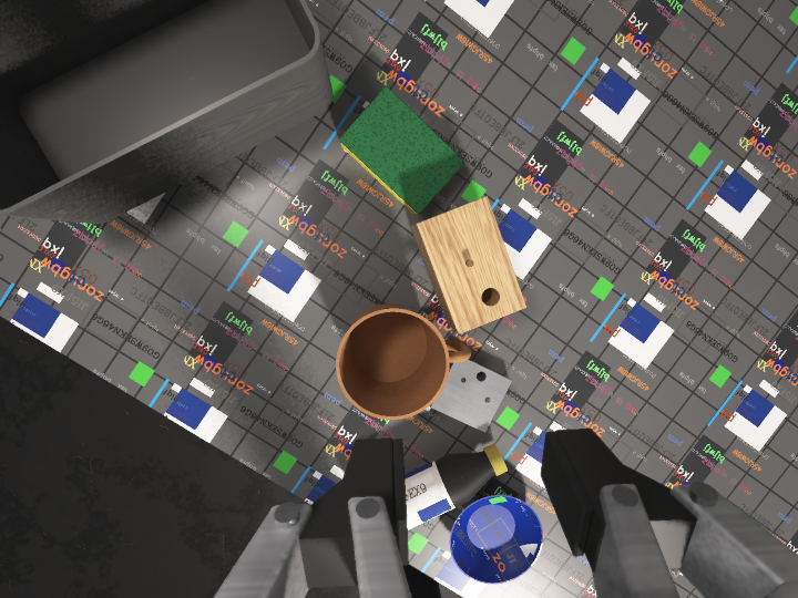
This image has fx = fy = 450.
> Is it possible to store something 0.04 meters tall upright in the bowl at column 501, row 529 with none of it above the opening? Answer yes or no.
no
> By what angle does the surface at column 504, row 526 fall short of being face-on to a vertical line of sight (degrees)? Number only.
0
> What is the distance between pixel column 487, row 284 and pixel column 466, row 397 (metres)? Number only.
0.13
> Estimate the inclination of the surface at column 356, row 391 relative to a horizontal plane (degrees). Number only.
86
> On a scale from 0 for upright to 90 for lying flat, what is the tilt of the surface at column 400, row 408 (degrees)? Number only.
4
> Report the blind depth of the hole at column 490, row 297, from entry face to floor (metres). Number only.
0.03
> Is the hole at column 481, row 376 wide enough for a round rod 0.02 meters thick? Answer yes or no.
no
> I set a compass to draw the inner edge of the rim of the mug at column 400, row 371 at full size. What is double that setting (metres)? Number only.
0.09
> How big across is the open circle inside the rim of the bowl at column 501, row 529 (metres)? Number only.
0.10
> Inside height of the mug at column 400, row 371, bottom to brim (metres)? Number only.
0.08
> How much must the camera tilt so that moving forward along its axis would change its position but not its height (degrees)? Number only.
83
